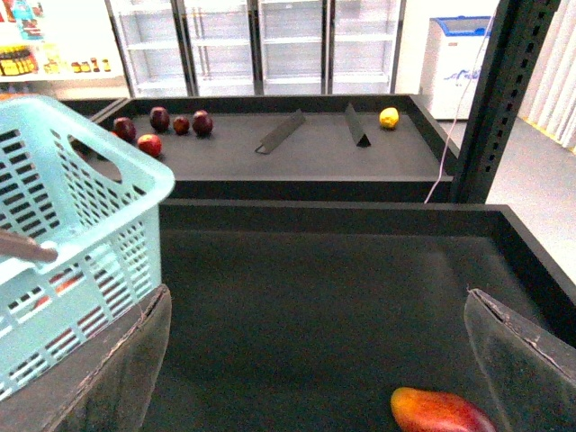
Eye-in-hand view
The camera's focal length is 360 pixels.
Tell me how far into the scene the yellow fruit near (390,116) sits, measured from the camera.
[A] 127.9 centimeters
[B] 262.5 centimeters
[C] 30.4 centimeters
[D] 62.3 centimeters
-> [A]
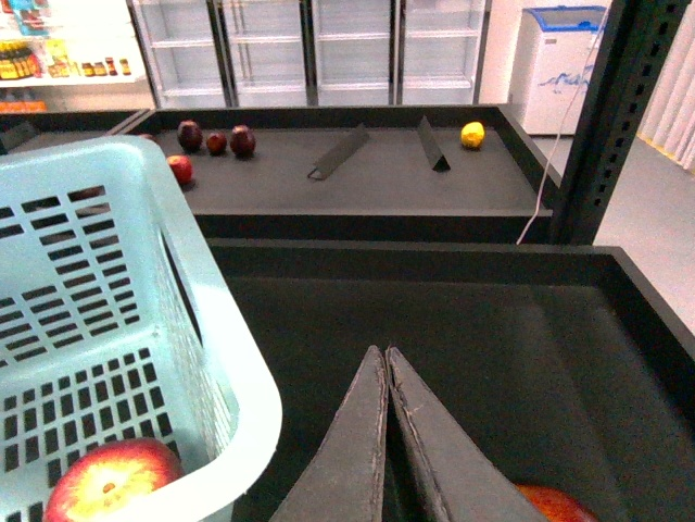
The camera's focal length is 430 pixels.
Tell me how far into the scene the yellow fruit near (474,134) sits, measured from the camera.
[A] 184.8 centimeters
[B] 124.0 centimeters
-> [B]
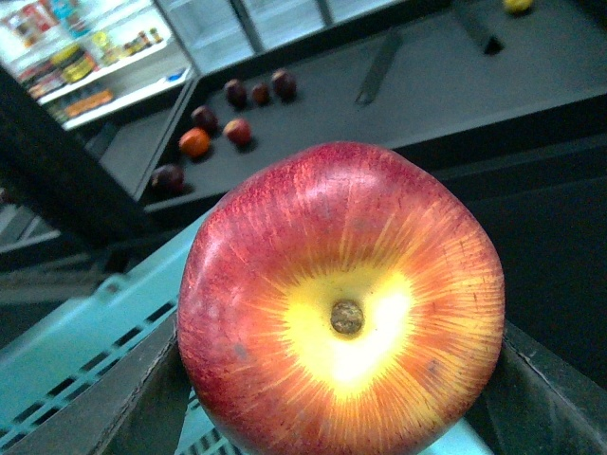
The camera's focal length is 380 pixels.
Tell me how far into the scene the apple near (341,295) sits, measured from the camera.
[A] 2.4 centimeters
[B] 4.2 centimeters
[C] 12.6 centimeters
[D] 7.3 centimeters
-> [D]
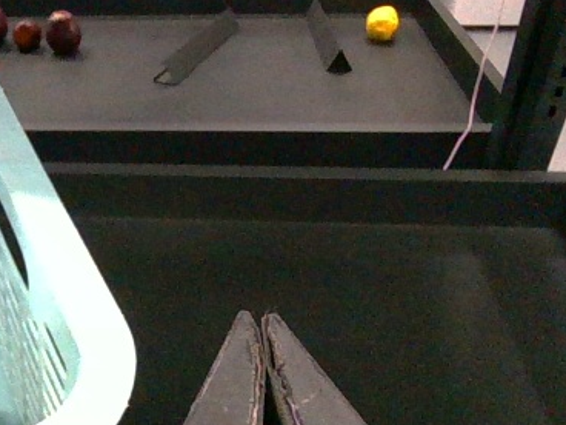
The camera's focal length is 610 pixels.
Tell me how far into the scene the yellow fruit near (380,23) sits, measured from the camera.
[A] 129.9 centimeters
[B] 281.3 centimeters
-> [A]
